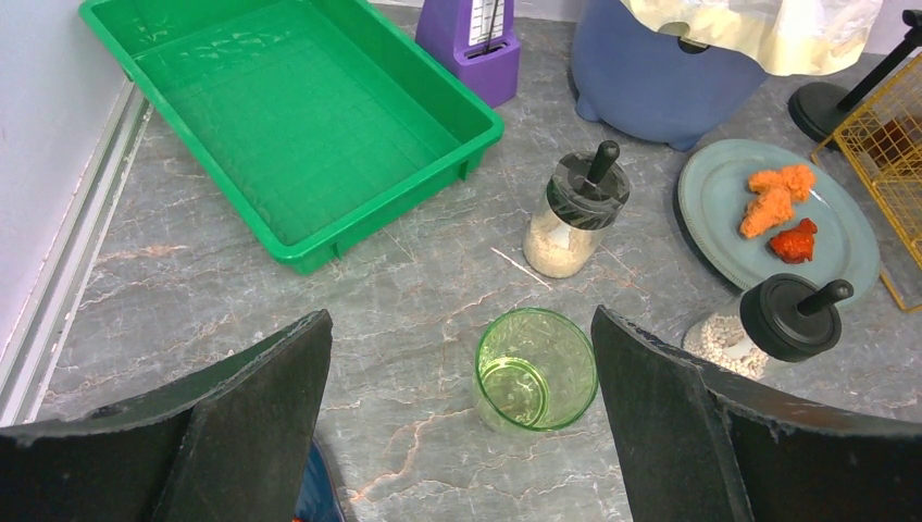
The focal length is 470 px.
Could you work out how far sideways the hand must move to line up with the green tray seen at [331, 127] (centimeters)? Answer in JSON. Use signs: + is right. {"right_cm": -14.2}
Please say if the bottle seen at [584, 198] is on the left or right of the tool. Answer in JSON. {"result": "right"}
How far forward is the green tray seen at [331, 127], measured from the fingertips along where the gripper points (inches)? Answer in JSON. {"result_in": 13.6}
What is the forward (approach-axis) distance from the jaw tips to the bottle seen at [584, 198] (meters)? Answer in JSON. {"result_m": 0.184}
